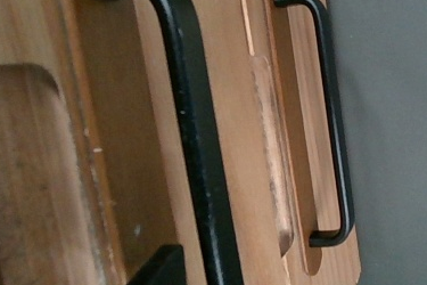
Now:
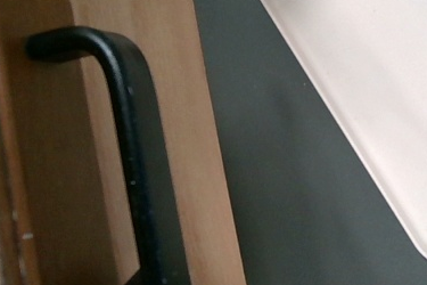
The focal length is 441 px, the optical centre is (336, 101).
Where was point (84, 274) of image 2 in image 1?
moved
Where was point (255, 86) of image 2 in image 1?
out of view
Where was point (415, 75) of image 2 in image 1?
out of view
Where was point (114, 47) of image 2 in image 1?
moved
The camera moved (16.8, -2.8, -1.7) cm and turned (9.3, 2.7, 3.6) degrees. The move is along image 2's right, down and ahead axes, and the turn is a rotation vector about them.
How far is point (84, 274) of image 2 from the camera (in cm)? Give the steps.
In image 1: it moved, so can't triangulate
Depth by eye ≈ 13.2 cm
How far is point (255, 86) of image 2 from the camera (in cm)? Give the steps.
In image 1: out of view, so can't triangulate
Depth by eye ≈ 40.3 cm
